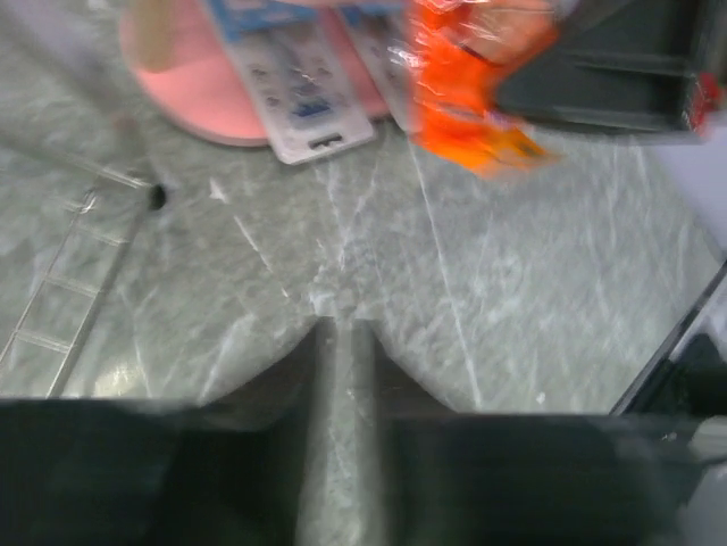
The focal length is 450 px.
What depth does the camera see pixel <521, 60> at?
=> 16.9 centimeters
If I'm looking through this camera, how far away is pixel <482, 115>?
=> 17.1 centimeters
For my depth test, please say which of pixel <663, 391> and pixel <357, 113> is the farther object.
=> Pixel <663, 391>
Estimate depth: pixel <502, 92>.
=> 16.9 centimeters
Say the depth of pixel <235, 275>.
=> 37.6 centimeters
